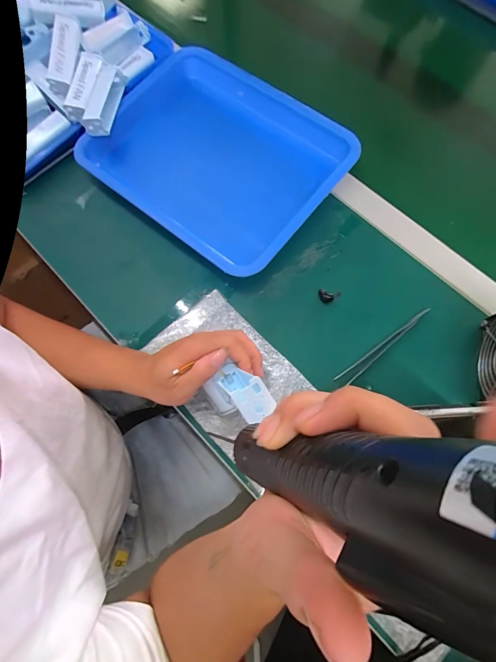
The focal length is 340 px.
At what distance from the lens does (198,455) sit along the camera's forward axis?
549 millimetres

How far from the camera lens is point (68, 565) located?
0.858ft

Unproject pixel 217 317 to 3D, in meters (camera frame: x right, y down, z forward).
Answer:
(-0.039, -0.018, 0.436)

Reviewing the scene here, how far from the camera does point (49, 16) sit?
0.52 m

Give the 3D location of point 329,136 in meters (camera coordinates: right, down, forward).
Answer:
(0.114, -0.271, 0.483)

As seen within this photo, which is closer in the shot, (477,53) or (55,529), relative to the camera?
(55,529)

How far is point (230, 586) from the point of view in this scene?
22.1 centimetres

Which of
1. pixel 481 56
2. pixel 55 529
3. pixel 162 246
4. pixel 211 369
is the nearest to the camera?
pixel 55 529

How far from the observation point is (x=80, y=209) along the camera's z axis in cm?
54.1

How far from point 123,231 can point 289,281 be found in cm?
26.8

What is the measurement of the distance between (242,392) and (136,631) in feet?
0.64

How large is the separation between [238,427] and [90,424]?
16.6cm

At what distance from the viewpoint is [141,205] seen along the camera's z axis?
18.06 inches

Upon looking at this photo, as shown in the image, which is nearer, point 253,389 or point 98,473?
point 253,389

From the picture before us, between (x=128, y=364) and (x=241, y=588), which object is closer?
(x=241, y=588)

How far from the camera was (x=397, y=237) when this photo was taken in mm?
458

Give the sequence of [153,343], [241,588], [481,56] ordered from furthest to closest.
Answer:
[481,56], [153,343], [241,588]

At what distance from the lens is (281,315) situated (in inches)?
17.56

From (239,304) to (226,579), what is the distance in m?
0.30

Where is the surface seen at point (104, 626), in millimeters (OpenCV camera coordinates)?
(-102, 211, 244)

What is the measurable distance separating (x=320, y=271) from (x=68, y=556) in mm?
395

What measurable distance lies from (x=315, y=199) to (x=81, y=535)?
441mm

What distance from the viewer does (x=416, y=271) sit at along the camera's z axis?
446 mm
